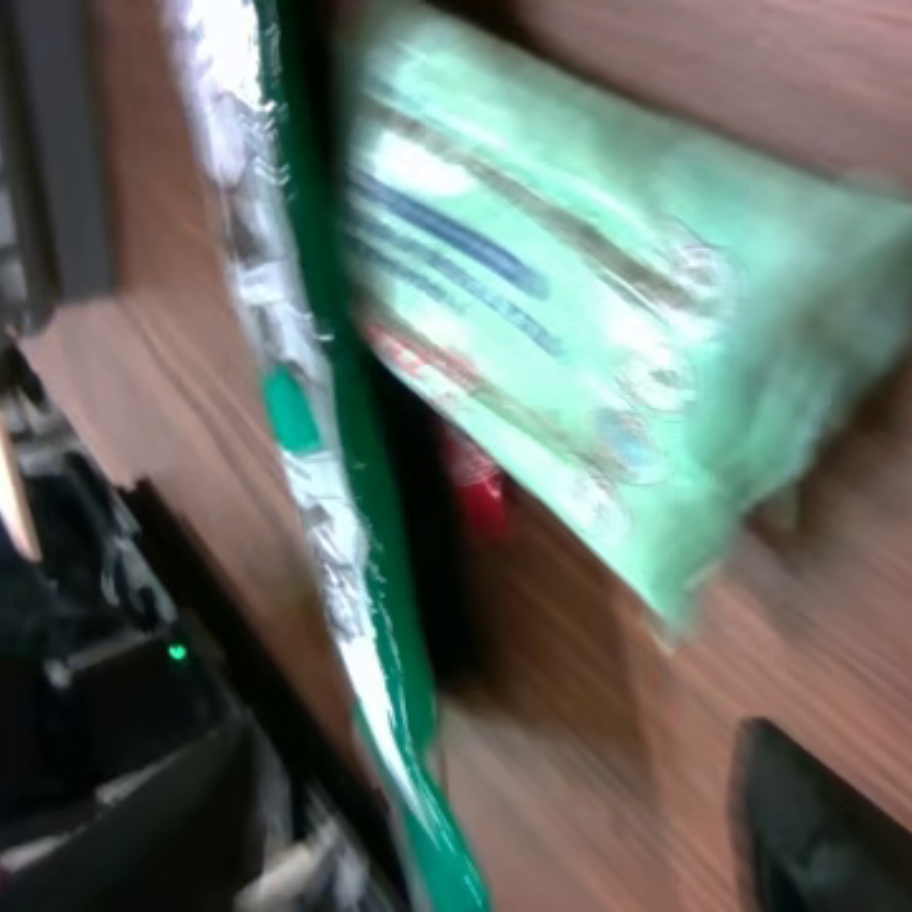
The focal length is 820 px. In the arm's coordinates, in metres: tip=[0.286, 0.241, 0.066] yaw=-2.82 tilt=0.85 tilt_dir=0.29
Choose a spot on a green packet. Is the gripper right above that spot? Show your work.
Green packet: at (644, 295)
Spot straight below the gripper: (842, 536)
Gap right in the image ≈ -0.025 m
Gap up in the image ≈ 0.042 m
Image right, in the arm's axes = (cos(yaw), sin(yaw)) = (cos(-2.82), sin(-2.82)) = (-0.949, -0.316)
Image up, in the arm's axes = (-sin(yaw), cos(yaw)) = (0.316, -0.949)
Move = gap right × image right + gap up × image up = -0.025 × (-0.949, -0.316) + 0.042 × (0.316, -0.949) = (0.037, -0.032) m
Goal = tip + move = (0.286, 0.241) + (0.037, -0.032) = (0.323, 0.209) m
Distance to move = √(0.037² + (-0.032)²) = 0.049 m
Lined up (within 0.02 m)? 0.049 ≥ 0.02, so no
